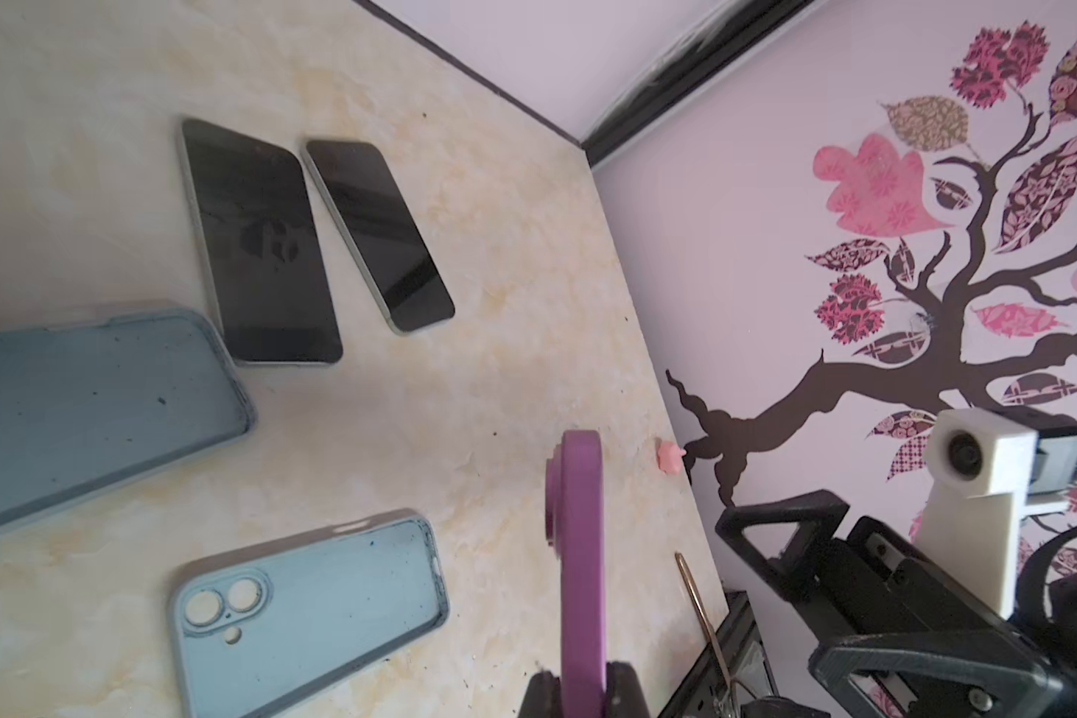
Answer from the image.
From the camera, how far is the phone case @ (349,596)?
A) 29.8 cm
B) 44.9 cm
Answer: A)
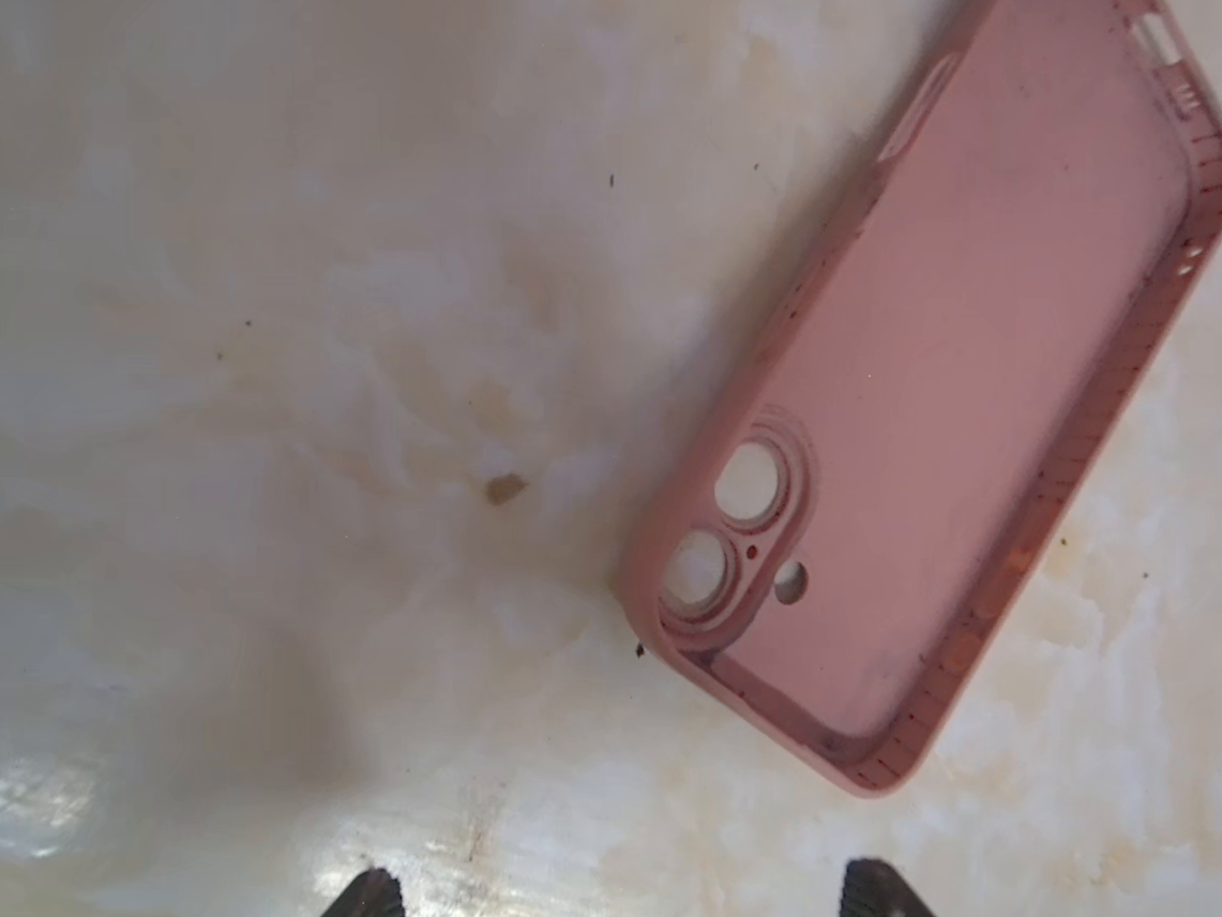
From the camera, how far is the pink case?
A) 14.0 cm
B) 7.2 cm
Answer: A)
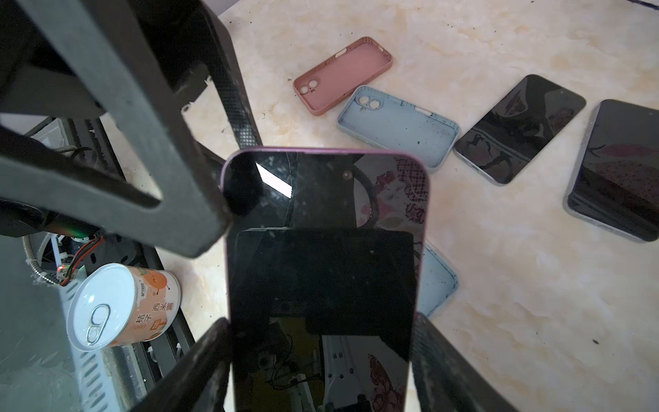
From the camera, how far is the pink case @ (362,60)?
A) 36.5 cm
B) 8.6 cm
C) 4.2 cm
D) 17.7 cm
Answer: A)
